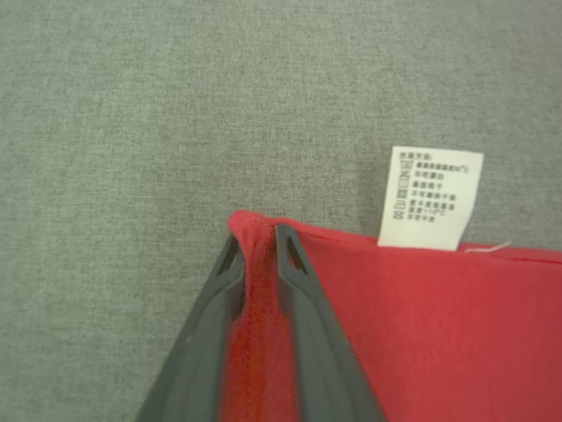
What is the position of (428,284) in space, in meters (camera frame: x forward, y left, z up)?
(0.097, -0.047, -0.024)

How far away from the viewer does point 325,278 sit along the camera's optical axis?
94mm

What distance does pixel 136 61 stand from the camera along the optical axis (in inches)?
4.27

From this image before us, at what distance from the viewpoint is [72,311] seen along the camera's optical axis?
8.8cm

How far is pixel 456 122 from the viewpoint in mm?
109

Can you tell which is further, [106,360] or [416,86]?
[416,86]

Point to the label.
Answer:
(430,198)

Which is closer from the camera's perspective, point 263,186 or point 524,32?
point 263,186

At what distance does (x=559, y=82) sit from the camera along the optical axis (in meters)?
0.117

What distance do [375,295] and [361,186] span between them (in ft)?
0.118

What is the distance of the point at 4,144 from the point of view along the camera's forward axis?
0.322ft

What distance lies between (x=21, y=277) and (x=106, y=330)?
0.118 ft

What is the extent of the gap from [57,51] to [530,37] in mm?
200

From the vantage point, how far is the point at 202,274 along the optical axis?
9.2 centimetres

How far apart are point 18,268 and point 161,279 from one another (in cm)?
5.1

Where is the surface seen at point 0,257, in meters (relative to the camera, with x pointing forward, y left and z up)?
(0.090, 0.097, -0.016)

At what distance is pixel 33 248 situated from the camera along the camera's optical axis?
9.1 centimetres

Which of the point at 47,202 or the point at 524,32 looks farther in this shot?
the point at 524,32
